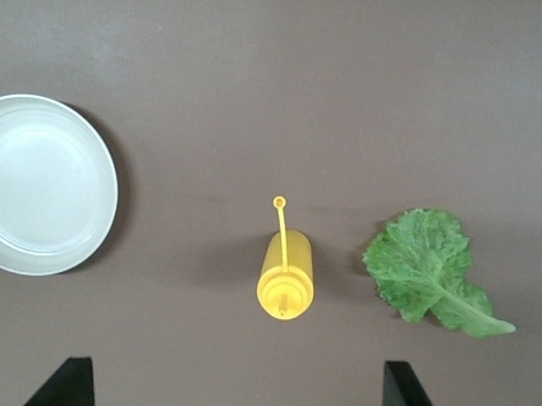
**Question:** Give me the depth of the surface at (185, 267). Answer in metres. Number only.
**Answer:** 0.565

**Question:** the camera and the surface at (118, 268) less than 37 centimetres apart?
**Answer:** no

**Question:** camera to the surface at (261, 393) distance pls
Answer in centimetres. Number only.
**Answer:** 58.6

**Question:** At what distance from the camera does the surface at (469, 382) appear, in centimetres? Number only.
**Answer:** 56.7

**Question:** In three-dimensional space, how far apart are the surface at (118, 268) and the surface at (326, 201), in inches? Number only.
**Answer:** 9.9

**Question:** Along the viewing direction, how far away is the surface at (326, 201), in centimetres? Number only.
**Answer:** 54.3

